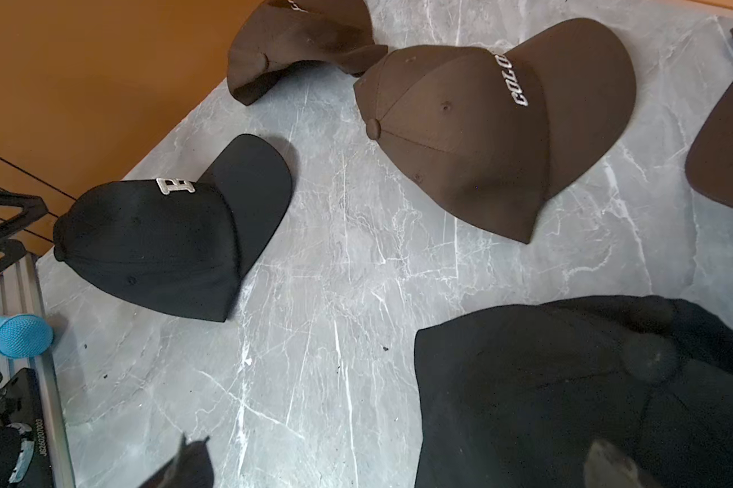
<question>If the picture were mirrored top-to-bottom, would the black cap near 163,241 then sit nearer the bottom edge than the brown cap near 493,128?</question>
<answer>no</answer>
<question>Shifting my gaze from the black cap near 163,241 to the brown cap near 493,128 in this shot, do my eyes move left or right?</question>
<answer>right</answer>
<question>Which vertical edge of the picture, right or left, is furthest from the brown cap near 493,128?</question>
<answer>left</answer>
